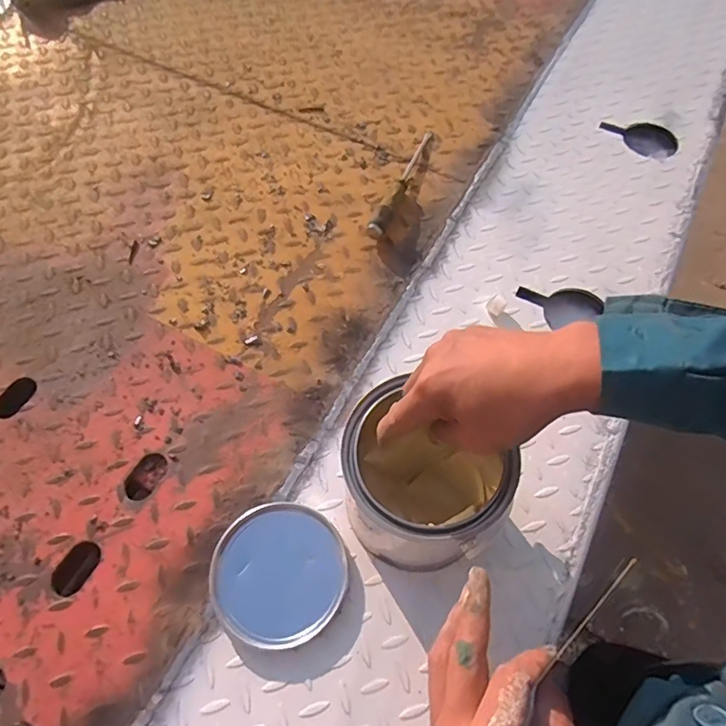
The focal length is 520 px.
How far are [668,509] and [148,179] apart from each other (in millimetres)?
1441

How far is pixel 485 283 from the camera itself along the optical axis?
2.370 feet

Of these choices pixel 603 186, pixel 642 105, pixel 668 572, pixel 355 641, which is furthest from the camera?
pixel 668 572

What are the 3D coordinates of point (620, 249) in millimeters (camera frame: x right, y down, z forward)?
(368, -163, 748)

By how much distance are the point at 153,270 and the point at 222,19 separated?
62.2 cm

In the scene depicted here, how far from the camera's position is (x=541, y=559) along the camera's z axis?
54.4 cm

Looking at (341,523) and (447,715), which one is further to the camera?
(341,523)

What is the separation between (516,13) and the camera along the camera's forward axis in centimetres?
104.9

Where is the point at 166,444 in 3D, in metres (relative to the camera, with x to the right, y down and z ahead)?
(-0.226, 0.094, 0.601)

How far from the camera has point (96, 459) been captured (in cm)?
59.0

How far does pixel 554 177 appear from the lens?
81.2cm

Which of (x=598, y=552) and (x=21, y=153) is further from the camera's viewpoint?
(x=598, y=552)

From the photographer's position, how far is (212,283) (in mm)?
711

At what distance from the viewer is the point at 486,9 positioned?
1057 mm

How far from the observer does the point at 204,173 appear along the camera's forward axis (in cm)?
80.9

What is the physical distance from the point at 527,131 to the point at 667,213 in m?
0.263

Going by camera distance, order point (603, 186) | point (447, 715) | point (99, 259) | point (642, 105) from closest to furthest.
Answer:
point (447, 715) < point (99, 259) < point (603, 186) < point (642, 105)

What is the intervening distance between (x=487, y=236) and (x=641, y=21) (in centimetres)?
68.9

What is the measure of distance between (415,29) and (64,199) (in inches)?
28.39

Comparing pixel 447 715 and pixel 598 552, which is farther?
pixel 598 552

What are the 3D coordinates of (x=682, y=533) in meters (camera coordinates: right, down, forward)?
(0.835, 0.446, 1.365)

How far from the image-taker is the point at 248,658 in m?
0.501

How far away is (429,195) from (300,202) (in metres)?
0.197
